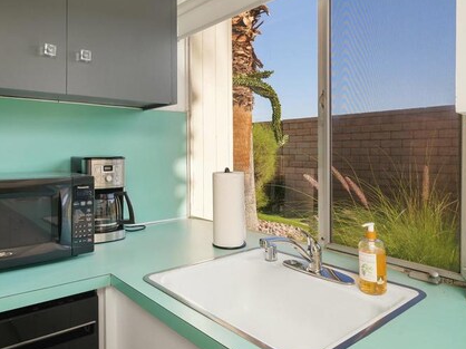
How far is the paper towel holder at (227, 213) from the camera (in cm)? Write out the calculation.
Edges: (228, 168), (229, 249)
Real span ~ 34.0 cm
Span in pixels = sqrt((229 - 228)**2 + (249 - 168)**2) = 81 px
Focal length ~ 350 px
Distance from the camera = focal length * real span / span in pixels = 350 * 34.0 / 81 = 146.9 cm
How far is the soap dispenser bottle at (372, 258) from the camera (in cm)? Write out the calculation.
Edges: (372, 222), (372, 295)
Real span ~ 20.7 cm
Span in pixels = 295 - 222 = 73 px
Distance from the camera = focal length * real span / span in pixels = 350 * 20.7 / 73 = 99.2 cm
